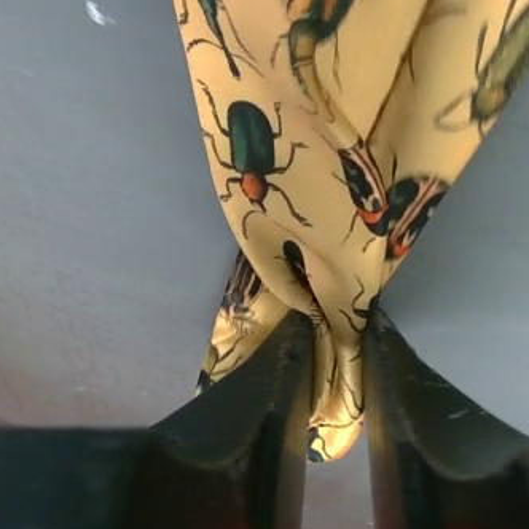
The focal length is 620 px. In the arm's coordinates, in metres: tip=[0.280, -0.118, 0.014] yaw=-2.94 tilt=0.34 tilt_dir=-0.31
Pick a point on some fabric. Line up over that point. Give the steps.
Fabric: at (368, 7)
Going straight down, the gripper lands at: (337, 323)
Offset right in the picture ≈ 0.009 m
Offset up in the picture ≈ 0.080 m
Picture right, in the arm's axes = (cos(yaw), sin(yaw)) = (cos(-2.94), sin(-2.94)) = (-0.980, -0.200)
Picture up, in the arm's axes = (-sin(yaw), cos(yaw)) = (0.200, -0.980)
Move = offset right × picture right + offset up × picture up = 0.009 × (-0.980, -0.200) + 0.080 × (0.200, -0.980) = (0.007, -0.080) m
Target = tip + move = (0.280, -0.118) + (0.007, -0.080) = (0.287, -0.198) m
Length of the move = √(0.007² + (-0.080)²) = 0.080 m
Lined up to begin with (within 0.02 m)? 0.080 ≥ 0.02, so no
